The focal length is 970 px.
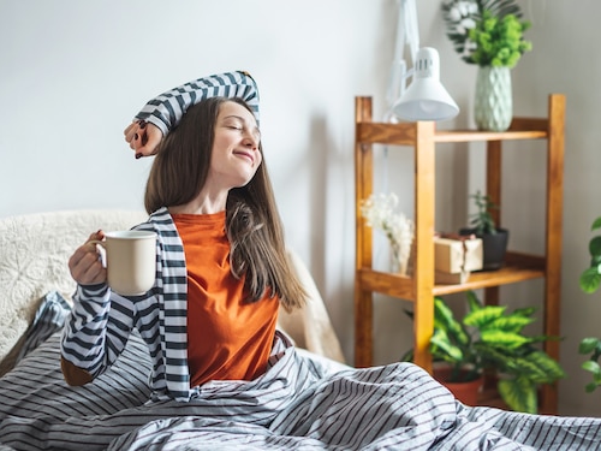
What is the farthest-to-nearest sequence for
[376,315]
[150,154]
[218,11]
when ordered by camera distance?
[376,315]
[218,11]
[150,154]

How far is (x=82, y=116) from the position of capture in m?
2.40

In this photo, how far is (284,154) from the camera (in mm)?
2764

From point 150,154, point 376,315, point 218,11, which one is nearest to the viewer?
point 150,154

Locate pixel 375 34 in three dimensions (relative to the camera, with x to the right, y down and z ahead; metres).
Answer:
(0.23, -0.58, 2.92)

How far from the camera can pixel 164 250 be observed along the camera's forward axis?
1690 millimetres

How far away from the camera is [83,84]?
2.39 metres

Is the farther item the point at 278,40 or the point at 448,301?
the point at 448,301

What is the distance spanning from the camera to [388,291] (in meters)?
2.77

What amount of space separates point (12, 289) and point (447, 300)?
1.59 m

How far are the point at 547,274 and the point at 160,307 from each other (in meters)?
1.60

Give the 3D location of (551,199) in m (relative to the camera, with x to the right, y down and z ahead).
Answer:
(0.75, -0.08, 2.88)

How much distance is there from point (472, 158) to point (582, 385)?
812 millimetres

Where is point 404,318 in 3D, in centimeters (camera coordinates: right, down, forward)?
(34, 30, 314)

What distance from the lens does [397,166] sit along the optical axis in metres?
3.04

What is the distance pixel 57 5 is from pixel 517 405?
5.33 feet

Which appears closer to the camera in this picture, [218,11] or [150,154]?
[150,154]

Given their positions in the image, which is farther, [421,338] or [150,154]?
[421,338]

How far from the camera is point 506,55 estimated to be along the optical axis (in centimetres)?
278

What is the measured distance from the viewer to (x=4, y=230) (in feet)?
7.28

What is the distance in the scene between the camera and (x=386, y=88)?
2.98 metres

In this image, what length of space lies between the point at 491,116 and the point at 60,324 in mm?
1379

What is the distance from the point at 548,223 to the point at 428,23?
0.74 metres
